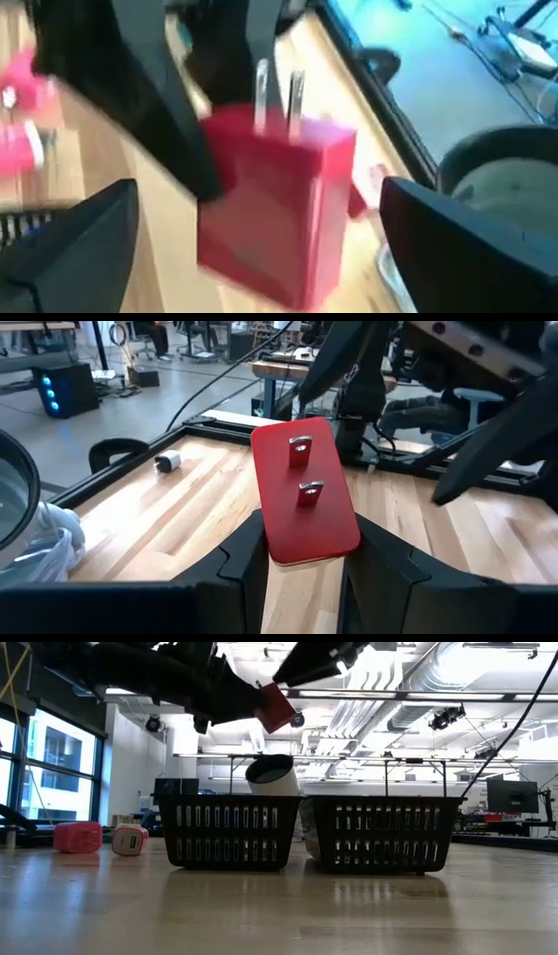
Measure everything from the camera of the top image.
The separation between the fingertips and the adapter @ (276, 204) measures 0.02 m.
